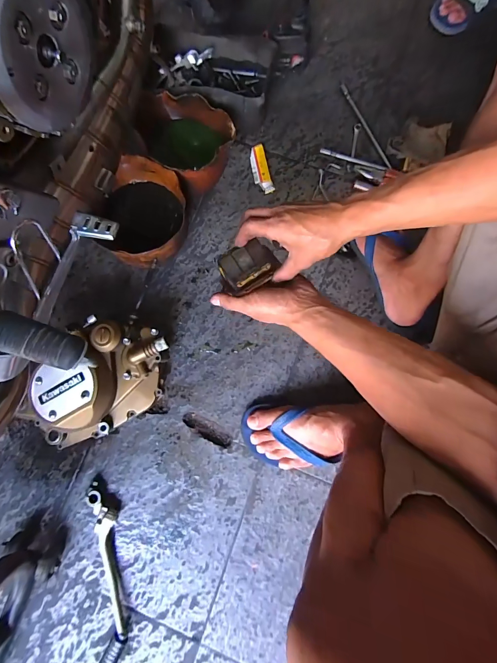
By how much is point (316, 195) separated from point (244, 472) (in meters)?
0.572

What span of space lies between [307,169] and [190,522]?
0.728 m

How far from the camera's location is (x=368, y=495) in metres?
0.323

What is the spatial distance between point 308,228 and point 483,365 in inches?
10.02

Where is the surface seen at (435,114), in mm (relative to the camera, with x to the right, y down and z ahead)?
(428, -503, 705)

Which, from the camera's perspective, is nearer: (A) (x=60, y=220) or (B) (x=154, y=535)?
(A) (x=60, y=220)

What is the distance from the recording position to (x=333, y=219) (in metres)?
0.365

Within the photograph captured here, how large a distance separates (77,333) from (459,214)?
566mm

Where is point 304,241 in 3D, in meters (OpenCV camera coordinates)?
(0.067, -0.114, 0.383)

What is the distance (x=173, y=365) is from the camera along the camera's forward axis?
2.031 feet

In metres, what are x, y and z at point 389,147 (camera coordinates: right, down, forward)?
(0.305, -0.407, 0.672)

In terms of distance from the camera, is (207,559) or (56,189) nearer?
(56,189)

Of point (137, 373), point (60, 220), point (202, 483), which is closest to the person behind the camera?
point (60, 220)

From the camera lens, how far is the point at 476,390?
32.4cm

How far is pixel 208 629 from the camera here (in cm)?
57.5

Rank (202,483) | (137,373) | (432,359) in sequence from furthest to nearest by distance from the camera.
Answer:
(202,483) > (137,373) > (432,359)

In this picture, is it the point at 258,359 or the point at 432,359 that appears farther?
the point at 258,359

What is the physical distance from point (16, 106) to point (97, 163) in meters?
0.188

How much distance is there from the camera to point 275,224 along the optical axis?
14.90 inches

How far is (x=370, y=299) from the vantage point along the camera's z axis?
2.153ft

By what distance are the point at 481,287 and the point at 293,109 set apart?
55.9 centimetres

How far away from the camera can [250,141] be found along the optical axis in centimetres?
68.1

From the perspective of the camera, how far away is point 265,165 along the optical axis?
2.143ft
